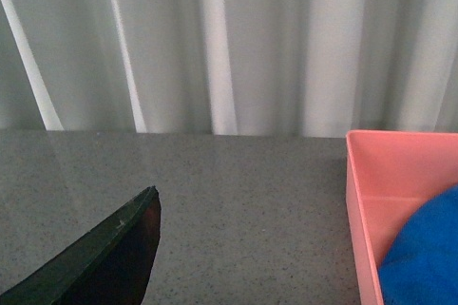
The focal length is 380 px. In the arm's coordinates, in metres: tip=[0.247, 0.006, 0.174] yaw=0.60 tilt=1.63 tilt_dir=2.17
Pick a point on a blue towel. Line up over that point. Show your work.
Blue towel: at (440, 263)
Going straight down, the gripper lands: below the picture
Offset right in the picture ≈ 0.146 m
Offset up in the picture ≈ 0.185 m
Picture right, in the arm's axes = (cos(yaw), sin(yaw)) = (cos(0.60), sin(0.60)) = (0.825, 0.565)
Picture up, in the arm's axes = (-sin(yaw), cos(yaw)) = (-0.565, 0.825)
Move = offset right · picture right + offset up · picture up = 0.146 · (0.825, 0.565) + 0.185 · (-0.565, 0.825) = (0.016, 0.235) m
New position = tip + move = (0.247, 0.006) + (0.016, 0.235) = (0.263, 0.241) m
Distance to move = √(0.016² + 0.235²) = 0.236 m
Already lined up (within 0.02 m)? 0.236 ≥ 0.02, so no
